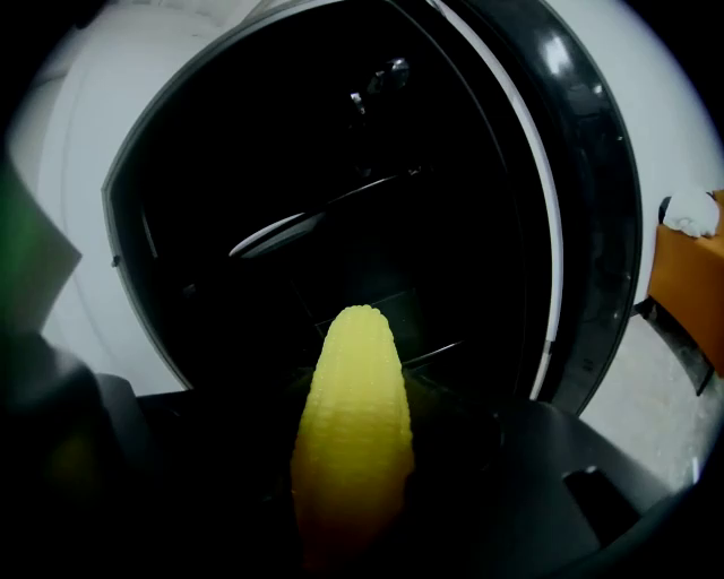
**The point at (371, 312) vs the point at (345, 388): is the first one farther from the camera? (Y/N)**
Y

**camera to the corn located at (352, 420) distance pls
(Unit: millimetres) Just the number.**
71

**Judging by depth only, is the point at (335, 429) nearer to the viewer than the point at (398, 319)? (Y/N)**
Y

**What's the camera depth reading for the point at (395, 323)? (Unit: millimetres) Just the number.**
430

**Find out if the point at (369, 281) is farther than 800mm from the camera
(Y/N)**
N

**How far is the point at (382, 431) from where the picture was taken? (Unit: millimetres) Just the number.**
67

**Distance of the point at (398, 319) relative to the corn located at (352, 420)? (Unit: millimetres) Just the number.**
366

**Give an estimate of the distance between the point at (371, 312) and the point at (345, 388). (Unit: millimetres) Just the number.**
54

